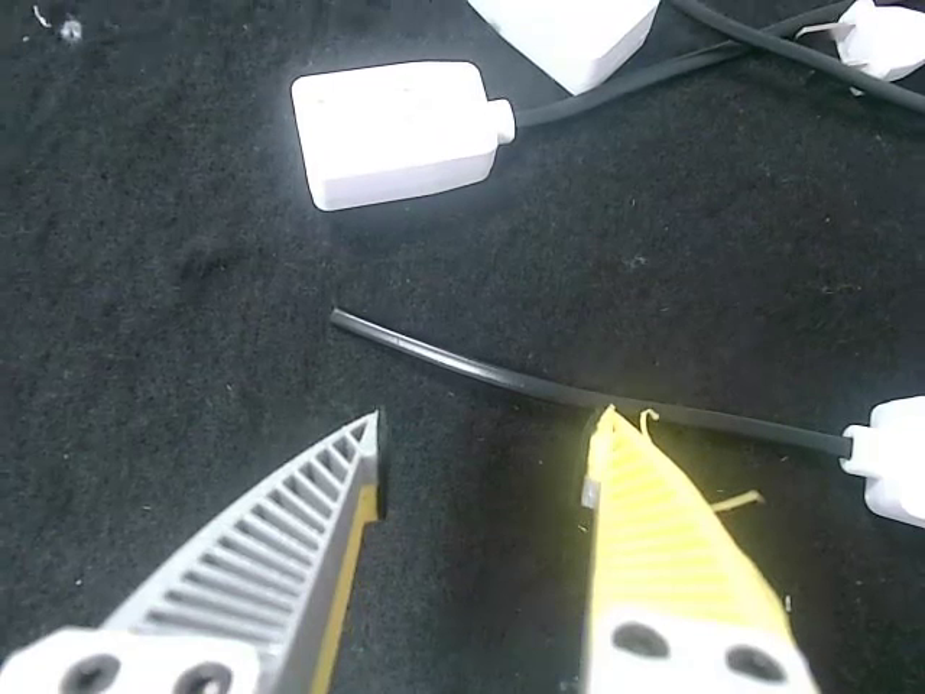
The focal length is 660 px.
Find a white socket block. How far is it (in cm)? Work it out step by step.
Position in the image: (402, 130)
Endpoints: (302, 145), (512, 113)
Size in the image = √((512 − 302)² + (145 − 113)²) = 212 px
Real size ≈ 5.5 cm
Depth = focal length × real size / size in the image = 660 × 5.5 / 212 = 17.1 cm
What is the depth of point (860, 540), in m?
0.154
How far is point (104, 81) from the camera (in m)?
0.187
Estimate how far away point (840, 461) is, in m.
0.159
